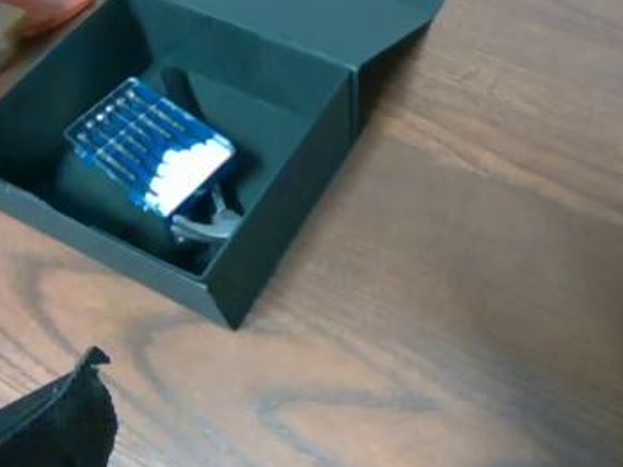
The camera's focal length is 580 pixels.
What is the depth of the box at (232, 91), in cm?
43.7
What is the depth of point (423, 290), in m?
0.403
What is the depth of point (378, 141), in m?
0.468
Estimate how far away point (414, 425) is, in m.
0.357
